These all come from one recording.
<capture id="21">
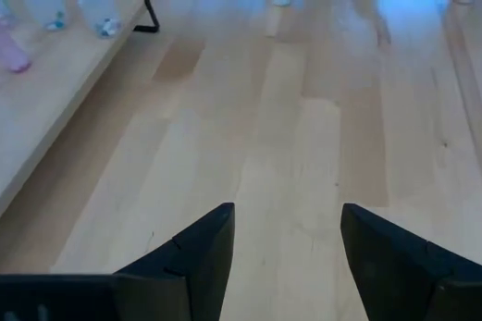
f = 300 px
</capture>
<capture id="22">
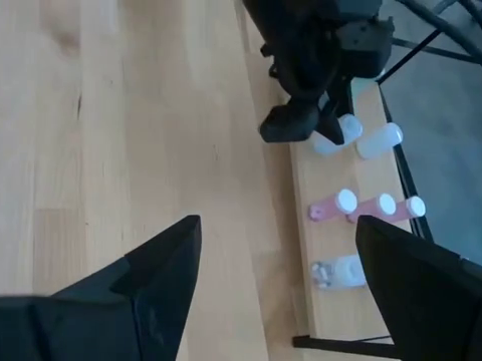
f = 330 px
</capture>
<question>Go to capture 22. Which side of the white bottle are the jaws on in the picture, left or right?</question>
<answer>left</answer>
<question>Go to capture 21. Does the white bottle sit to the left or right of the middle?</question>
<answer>left</answer>
